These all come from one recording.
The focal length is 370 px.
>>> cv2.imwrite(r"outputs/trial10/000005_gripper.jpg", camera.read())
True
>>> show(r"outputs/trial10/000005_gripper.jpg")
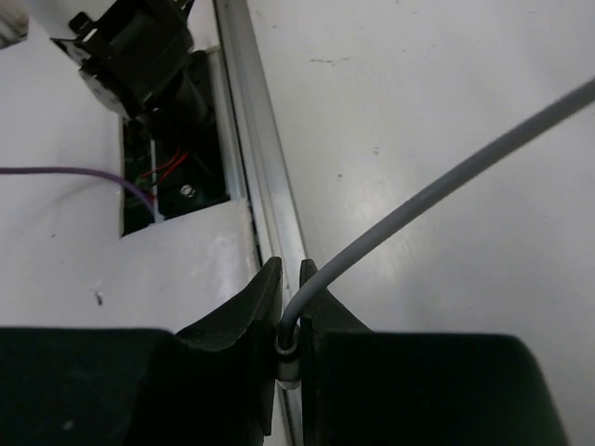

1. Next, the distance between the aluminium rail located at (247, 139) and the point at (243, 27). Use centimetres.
approx. 16.8 cm
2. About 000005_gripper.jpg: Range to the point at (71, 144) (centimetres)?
approx. 40.9 cm
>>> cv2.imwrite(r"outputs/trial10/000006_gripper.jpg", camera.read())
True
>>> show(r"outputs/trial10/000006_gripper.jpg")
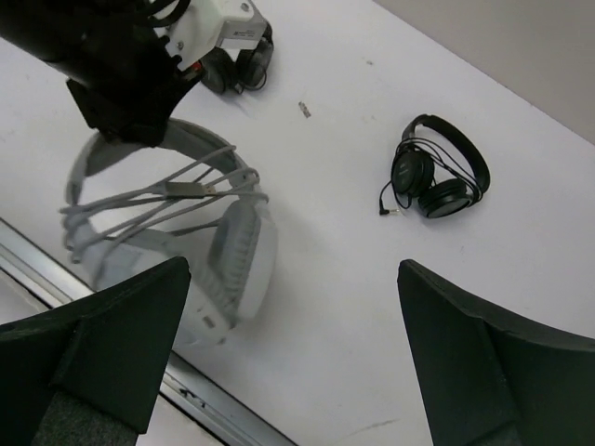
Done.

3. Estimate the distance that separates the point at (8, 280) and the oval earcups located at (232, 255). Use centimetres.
approx. 28.7 cm
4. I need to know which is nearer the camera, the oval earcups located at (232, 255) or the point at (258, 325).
the oval earcups located at (232, 255)
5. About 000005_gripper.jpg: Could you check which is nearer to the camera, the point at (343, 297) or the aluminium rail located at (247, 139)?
the point at (343, 297)
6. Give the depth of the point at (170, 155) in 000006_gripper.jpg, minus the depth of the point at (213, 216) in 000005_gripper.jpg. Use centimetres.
17.4 cm
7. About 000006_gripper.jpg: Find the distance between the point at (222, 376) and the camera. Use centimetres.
approx. 41.4 cm
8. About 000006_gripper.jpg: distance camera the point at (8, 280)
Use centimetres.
approx. 40.5 cm
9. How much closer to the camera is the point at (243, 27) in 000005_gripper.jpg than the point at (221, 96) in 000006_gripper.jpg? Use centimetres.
11.9 cm
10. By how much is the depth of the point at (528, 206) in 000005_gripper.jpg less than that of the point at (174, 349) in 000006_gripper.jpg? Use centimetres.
13.5 cm
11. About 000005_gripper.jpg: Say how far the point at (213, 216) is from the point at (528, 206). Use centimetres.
approx. 26.2 cm
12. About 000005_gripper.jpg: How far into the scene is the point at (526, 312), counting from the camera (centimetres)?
approx. 25.4 cm
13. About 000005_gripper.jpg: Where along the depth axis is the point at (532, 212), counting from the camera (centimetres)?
approx. 28.0 cm
